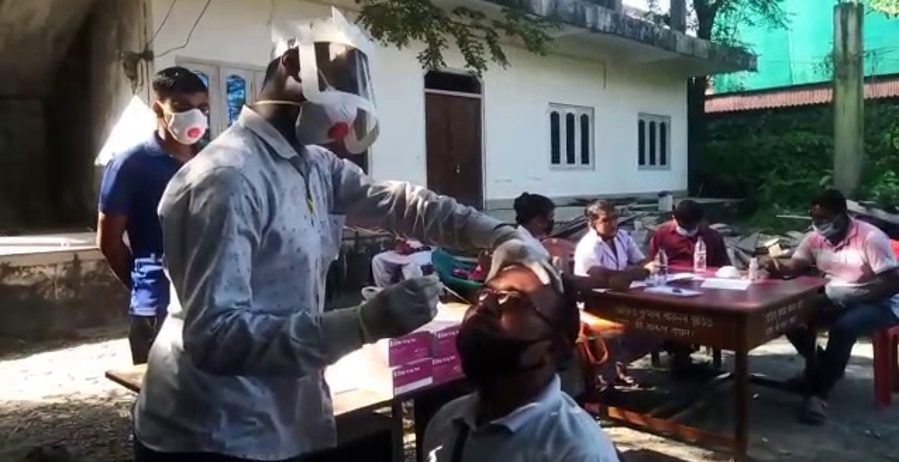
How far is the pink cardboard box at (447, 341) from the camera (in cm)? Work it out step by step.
Edge pixels: (446, 326), (446, 357)
True size ≈ 11.1 cm
Apparent size = 357 - 326 = 31 px
Focal length ≈ 790 px
Depth = focal length · true size / apparent size = 790 · 11.1 / 31 = 282.9 cm
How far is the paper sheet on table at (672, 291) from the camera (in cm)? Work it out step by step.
Edge pixels: (646, 287), (699, 294)
True size ≈ 28.5 cm
Apparent size = √((699 - 646)² + (294 - 287)²) = 53 px
Depth = focal length · true size / apparent size = 790 · 28.5 / 53 = 424.8 cm
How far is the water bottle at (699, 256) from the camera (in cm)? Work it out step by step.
Edge pixels: (699, 236), (699, 272)
True size ≈ 23.4 cm
Apparent size = 272 - 236 = 36 px
Depth = focal length · true size / apparent size = 790 · 23.4 / 36 = 513.5 cm
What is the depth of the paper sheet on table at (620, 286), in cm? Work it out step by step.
Edge pixels: (593, 289), (648, 285)
True size ≈ 30.6 cm
Apparent size = √((648 - 593)² + (289 - 285)²) = 55 px
Depth = focal length · true size / apparent size = 790 · 30.6 / 55 = 439.5 cm
